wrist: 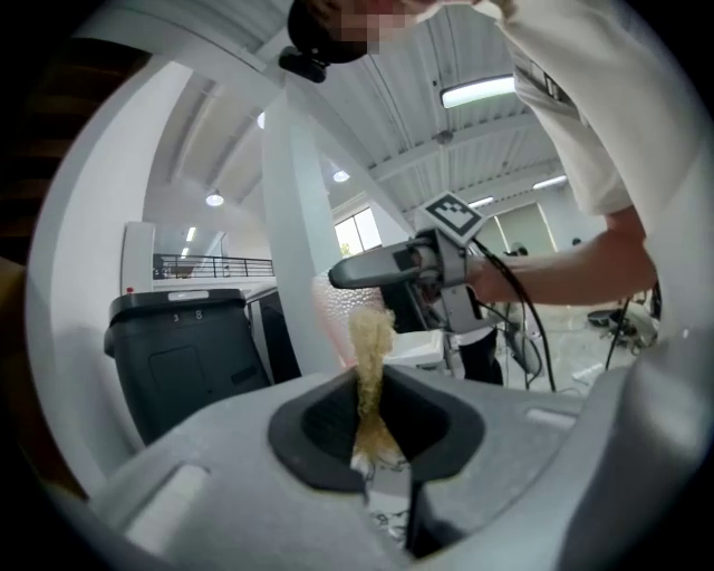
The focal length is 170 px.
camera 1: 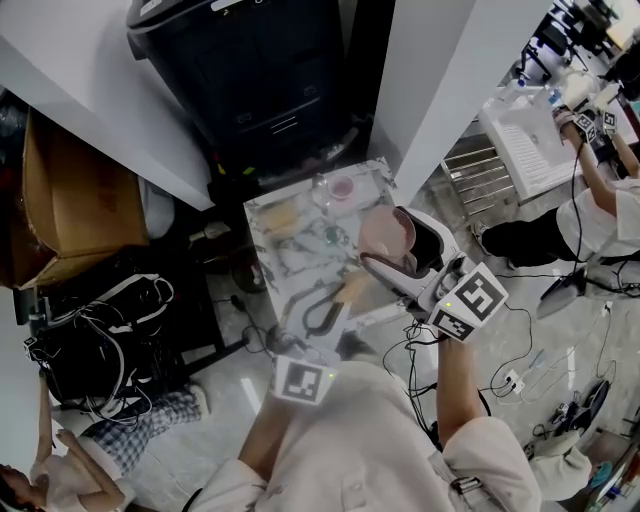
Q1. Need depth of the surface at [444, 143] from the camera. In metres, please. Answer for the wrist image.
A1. 1.45

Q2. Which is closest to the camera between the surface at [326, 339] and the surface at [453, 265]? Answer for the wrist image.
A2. surface at [453, 265]

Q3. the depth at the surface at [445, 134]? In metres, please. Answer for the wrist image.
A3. 1.33

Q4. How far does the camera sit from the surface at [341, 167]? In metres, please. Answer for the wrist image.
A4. 1.74

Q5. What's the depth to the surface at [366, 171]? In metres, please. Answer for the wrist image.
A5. 1.98

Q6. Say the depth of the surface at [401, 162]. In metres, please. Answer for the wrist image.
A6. 2.02

